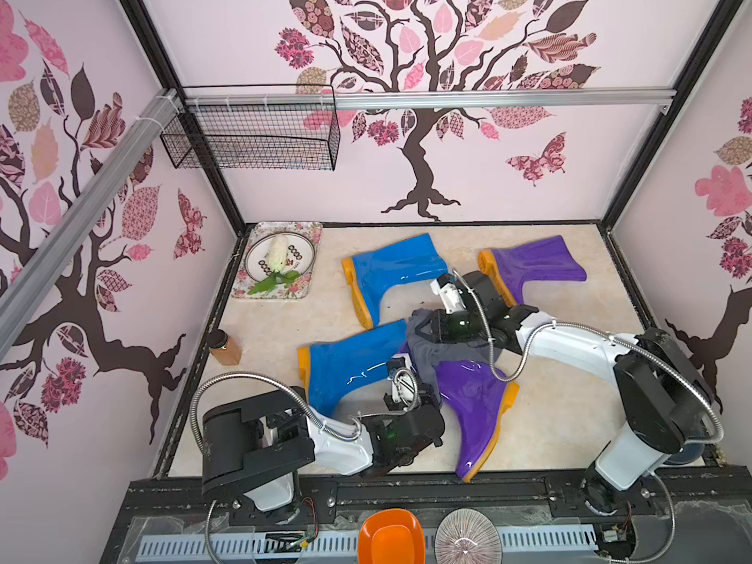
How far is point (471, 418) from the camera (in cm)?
79.8
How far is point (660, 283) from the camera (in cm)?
112.9
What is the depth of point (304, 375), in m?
0.860
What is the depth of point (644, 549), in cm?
70.0
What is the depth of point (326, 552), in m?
0.706
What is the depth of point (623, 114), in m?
1.022
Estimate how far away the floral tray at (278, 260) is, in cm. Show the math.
Real size ≈ 21.5 cm
Endpoints: (240, 260), (316, 260)
Apparent size = 316 - 240 = 76 px
Focal length ≈ 390 px
Depth = focal length × real size / apparent size = 390 × 21.5 / 76 = 110.3 cm
